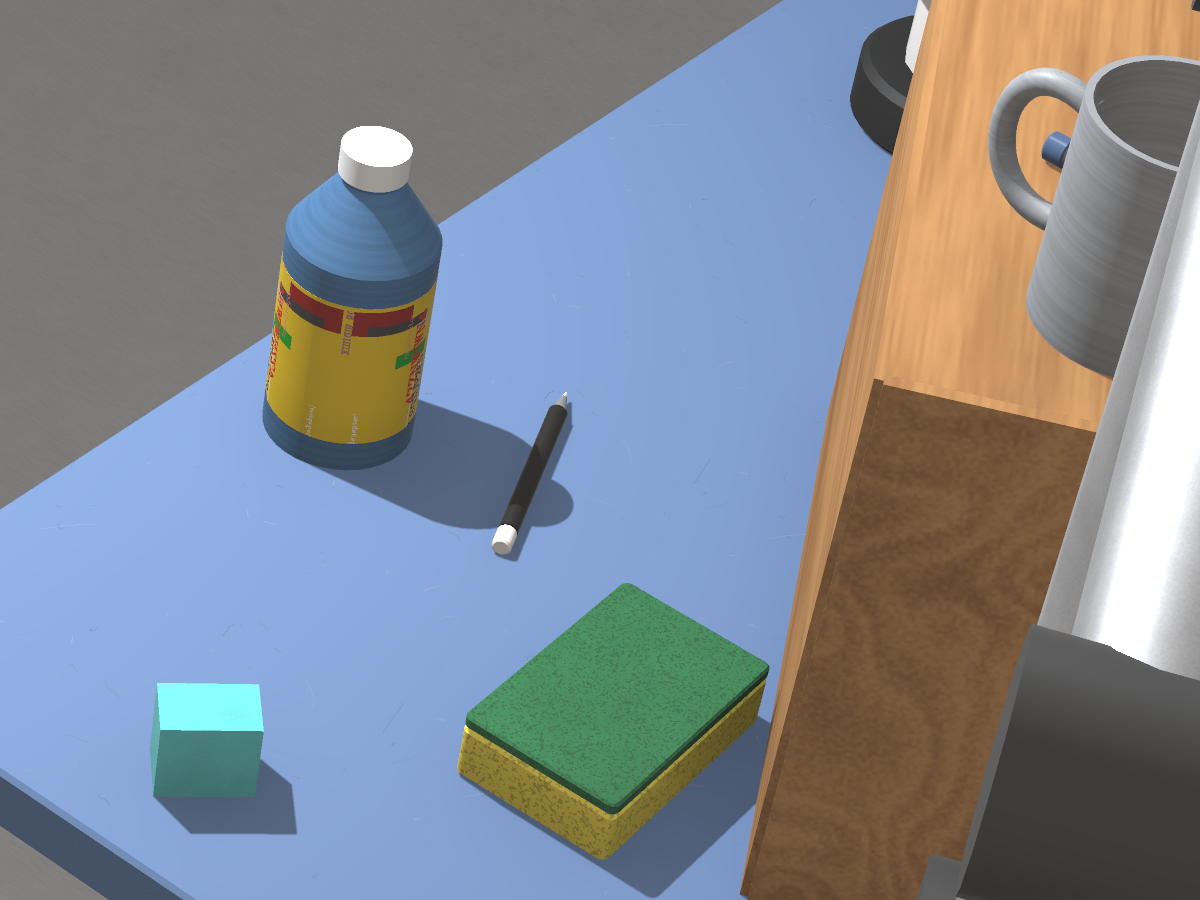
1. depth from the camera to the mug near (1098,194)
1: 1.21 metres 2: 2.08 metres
1
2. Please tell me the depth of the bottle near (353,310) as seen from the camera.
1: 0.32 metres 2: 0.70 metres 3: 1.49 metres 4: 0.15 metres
3
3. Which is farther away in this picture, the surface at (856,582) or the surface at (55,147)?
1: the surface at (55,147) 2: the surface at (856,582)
1
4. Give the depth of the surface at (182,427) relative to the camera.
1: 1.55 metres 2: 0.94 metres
1
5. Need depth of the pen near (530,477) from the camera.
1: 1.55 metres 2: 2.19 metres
1
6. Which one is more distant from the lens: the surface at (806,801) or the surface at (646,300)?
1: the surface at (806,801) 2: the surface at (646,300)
2
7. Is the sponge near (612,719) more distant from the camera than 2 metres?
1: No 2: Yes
1
